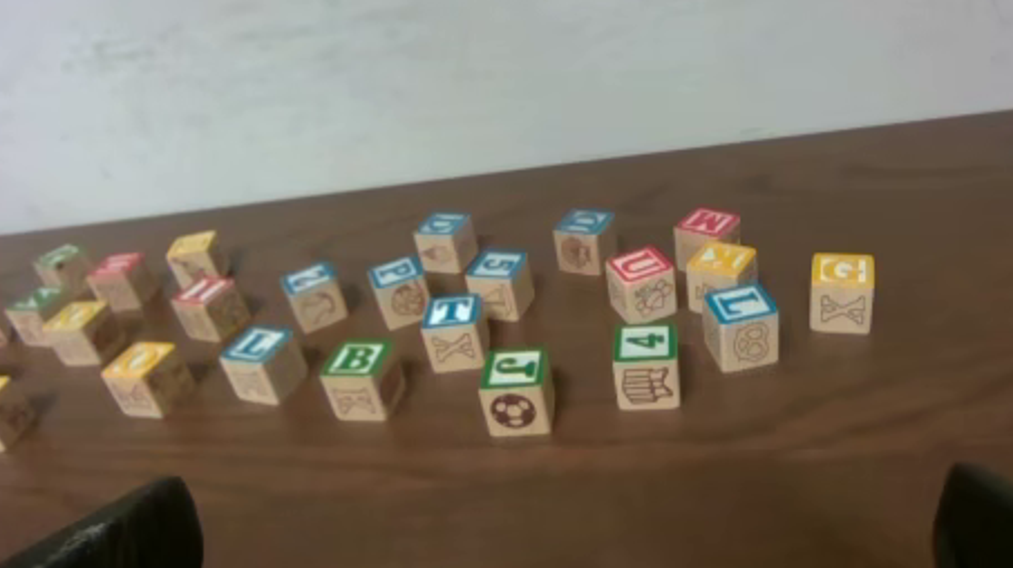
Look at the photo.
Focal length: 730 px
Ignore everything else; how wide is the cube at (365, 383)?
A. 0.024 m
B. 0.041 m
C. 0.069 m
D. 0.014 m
B. 0.041 m
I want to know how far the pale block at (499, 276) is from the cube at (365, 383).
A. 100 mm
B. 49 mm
A. 100 mm
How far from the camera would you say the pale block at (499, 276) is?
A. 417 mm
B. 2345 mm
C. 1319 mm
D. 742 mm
A. 417 mm
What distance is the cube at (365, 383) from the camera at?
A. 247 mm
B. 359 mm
B. 359 mm
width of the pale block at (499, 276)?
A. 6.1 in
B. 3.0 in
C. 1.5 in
C. 1.5 in
